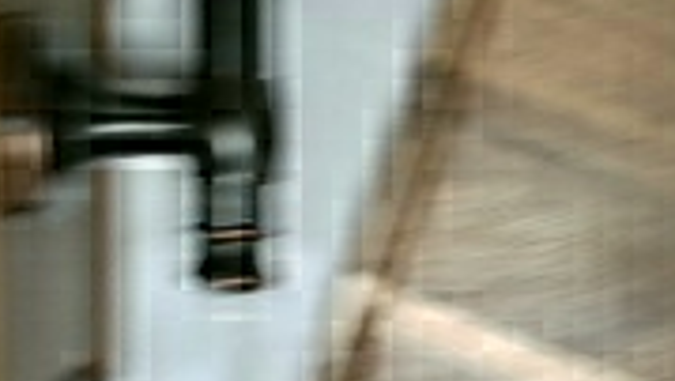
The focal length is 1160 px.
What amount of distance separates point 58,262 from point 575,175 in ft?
0.51

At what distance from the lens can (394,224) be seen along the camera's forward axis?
0.36m

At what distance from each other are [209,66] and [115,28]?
0.09 m

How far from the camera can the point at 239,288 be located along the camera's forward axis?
300mm

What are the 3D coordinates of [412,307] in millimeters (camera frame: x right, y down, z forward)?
(24, 37, 365)

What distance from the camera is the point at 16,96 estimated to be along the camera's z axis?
0.28 metres

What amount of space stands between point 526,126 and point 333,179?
64 mm

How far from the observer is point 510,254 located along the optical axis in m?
0.36

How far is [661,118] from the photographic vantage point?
35.8 centimetres

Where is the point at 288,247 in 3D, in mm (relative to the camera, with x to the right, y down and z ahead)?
(-16, 18, 378)

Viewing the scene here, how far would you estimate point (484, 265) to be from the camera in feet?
1.19

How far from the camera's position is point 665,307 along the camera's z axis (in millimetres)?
361

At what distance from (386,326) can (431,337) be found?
0.048 ft

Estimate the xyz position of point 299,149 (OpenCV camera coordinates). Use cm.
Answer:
(-1.2, -1.3, 37.6)

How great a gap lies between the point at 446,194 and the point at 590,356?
68 mm

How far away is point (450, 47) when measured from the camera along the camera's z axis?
1.181 feet

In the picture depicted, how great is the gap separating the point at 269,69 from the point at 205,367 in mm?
123

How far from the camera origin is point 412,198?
0.36m
